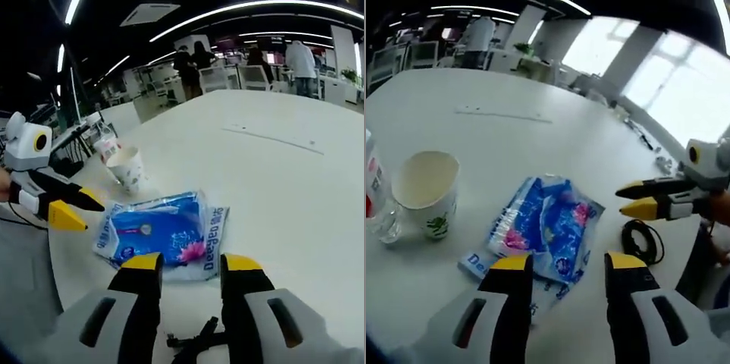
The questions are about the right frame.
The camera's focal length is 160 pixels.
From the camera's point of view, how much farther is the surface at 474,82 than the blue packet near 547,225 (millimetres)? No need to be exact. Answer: 332 mm
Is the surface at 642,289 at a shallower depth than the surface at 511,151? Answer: yes
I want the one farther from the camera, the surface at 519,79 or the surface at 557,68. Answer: the surface at 557,68
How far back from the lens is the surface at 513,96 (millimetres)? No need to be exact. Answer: 539 mm
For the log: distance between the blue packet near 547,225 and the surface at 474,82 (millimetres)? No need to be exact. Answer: 651 mm
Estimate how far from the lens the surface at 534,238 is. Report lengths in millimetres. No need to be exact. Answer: 182 mm
